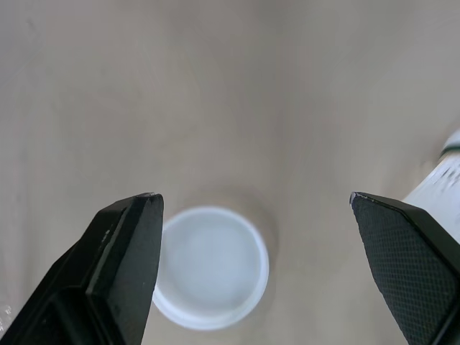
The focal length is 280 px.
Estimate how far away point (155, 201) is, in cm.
9.1
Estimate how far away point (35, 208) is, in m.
0.149
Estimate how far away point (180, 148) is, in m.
0.151
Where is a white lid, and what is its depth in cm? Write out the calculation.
Location: (209, 268)
Endpoints: (203, 330), (222, 208)
Span in pixels = sqrt((222 - 203)^2 + (330 - 208)^2) = 123 px
Physical span ≈ 6.7 cm
Depth = focal length * physical span / span in pixels = 280 * 6.7 / 123 = 15.3 cm
